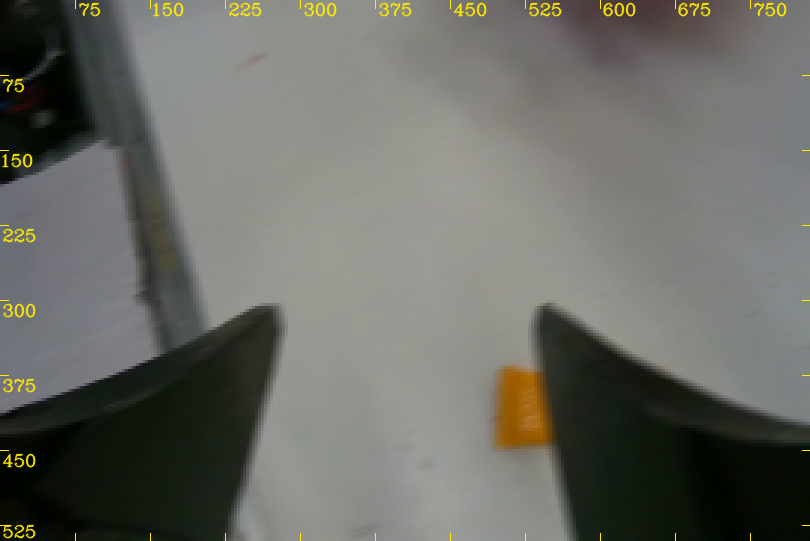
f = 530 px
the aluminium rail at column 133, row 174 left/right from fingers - 247 mm to the left
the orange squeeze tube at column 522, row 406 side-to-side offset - 59 mm to the right
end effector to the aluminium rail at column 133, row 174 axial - 255 mm
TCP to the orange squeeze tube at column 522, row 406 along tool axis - 42 mm
